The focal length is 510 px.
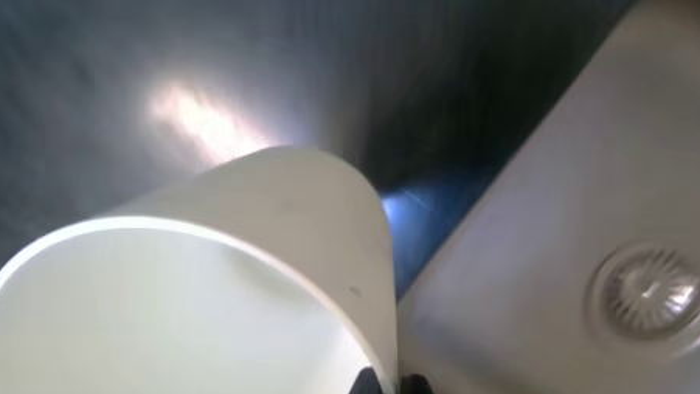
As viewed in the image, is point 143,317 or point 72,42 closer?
point 143,317

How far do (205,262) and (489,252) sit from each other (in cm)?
12.8

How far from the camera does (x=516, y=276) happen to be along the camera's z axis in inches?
8.75

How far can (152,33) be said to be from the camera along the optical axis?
22.1 centimetres

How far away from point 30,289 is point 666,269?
0.228m

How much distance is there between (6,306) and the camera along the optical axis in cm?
9.3

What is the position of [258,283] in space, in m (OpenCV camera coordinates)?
(-0.027, 0.026, 0.153)

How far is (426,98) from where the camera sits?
0.682ft

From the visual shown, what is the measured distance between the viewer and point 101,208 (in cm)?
24.8

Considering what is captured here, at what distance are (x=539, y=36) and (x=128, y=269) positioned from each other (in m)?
0.164

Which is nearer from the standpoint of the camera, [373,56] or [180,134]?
[373,56]

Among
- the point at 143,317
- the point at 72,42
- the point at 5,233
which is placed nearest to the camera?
the point at 143,317

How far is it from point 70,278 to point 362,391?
64mm

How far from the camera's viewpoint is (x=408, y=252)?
0.743 feet

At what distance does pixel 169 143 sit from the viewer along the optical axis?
0.233 meters

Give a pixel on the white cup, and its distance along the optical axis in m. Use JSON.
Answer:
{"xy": [176, 357], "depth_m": 0.125}

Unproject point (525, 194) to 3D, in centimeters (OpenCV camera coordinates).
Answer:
(7.5, -0.1, 21.1)

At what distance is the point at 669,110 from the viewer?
19.3cm
